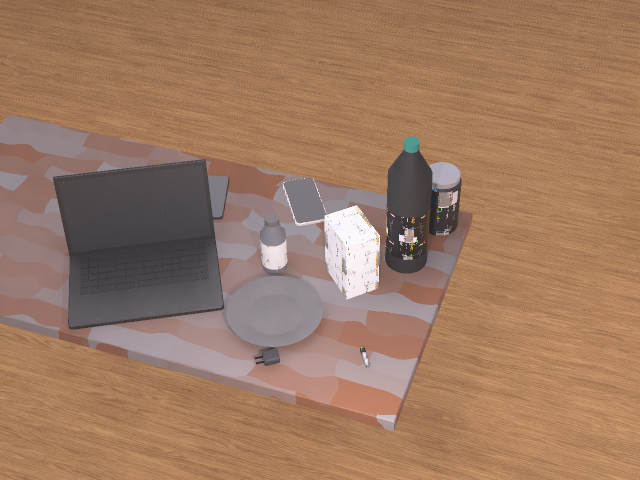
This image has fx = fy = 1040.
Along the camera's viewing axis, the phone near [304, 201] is 2.32 metres out.
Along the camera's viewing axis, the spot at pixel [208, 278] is 2.14 metres out.
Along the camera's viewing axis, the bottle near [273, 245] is 2.10 metres out.
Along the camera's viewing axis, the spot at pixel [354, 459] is 2.86 metres out.
